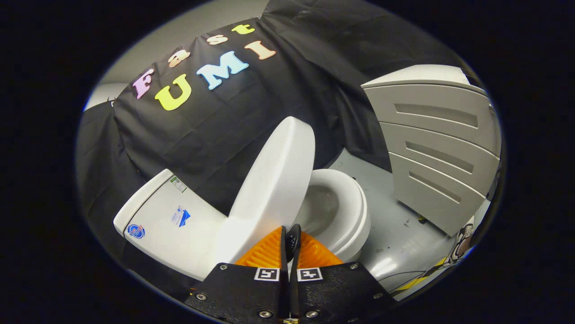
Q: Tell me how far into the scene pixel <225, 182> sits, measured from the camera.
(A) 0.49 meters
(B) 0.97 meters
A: B
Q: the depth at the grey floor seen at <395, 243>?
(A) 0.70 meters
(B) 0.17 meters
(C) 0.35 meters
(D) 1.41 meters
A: C
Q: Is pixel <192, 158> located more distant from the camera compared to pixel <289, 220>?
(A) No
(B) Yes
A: B
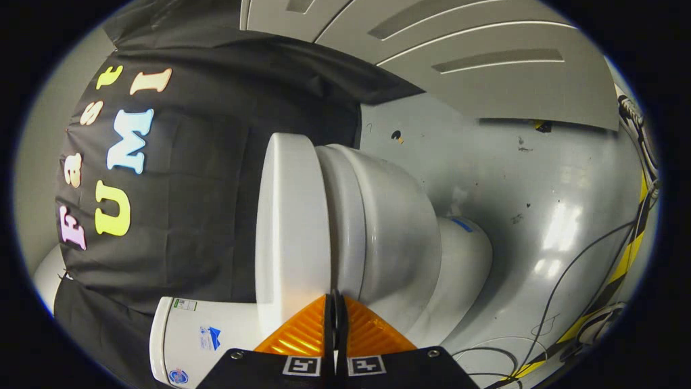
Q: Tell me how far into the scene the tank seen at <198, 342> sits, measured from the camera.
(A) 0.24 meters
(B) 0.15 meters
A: A
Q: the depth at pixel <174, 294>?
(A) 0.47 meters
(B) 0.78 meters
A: B
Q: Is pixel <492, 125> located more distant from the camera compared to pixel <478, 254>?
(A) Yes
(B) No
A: A
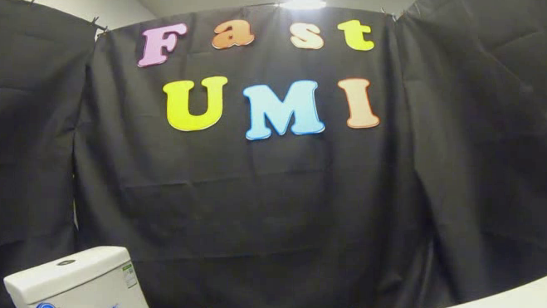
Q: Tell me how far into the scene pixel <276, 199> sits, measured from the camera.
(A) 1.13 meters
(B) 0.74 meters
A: A
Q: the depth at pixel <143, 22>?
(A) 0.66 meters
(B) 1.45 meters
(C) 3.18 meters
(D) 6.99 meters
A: B
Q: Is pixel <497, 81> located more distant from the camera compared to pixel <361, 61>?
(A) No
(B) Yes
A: A
